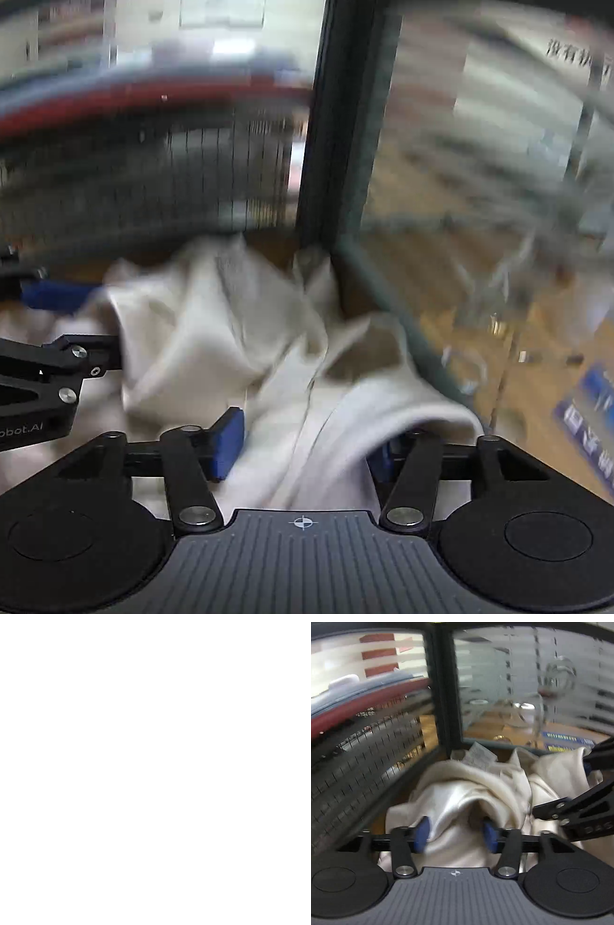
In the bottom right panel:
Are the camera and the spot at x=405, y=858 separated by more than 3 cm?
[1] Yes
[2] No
[1]

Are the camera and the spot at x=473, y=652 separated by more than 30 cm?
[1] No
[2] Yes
[1]

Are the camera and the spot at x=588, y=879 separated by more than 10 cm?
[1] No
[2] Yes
[1]

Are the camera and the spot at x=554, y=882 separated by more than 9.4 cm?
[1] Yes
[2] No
[2]

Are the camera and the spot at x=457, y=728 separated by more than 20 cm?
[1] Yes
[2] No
[1]

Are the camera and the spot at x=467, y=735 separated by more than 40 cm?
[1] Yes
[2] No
[2]

